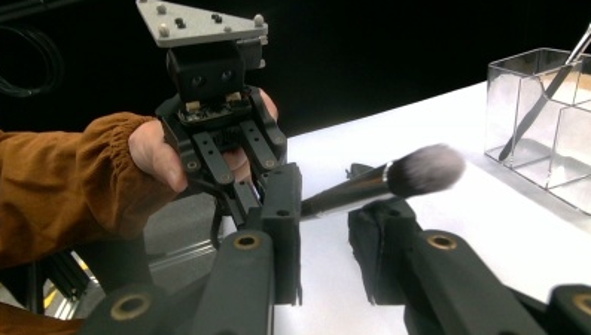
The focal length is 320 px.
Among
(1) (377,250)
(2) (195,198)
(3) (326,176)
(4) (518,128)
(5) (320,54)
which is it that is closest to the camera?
(1) (377,250)

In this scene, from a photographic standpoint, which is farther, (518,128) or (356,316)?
(518,128)

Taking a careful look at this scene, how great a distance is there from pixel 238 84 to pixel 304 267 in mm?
164

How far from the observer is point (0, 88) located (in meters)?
1.178

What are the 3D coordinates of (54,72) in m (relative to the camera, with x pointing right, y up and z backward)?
(-0.882, 0.348, -1.177)

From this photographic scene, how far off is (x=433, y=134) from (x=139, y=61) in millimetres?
1122

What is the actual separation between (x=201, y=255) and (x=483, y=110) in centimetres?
129.3

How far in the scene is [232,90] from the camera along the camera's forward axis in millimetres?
219

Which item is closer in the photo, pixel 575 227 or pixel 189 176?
pixel 189 176

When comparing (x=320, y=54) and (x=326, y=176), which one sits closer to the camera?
(x=326, y=176)

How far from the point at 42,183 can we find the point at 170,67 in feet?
0.596

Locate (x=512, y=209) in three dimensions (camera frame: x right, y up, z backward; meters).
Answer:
(0.190, -0.037, -0.281)

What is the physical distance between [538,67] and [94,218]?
440 millimetres

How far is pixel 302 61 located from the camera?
814 mm

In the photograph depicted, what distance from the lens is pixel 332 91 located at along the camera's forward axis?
0.833m

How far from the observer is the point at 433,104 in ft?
1.664

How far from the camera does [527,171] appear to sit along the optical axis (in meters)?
0.302

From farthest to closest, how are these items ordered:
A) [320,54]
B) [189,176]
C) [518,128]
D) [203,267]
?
[203,267] → [320,54] → [518,128] → [189,176]

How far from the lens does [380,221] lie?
0.249 feet

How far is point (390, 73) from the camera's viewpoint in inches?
32.40

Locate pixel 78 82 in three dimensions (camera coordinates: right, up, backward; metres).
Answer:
(-0.810, 0.316, -1.200)

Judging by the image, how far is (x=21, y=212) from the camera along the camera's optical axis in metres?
0.286

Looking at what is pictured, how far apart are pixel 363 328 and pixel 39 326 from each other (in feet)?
1.241
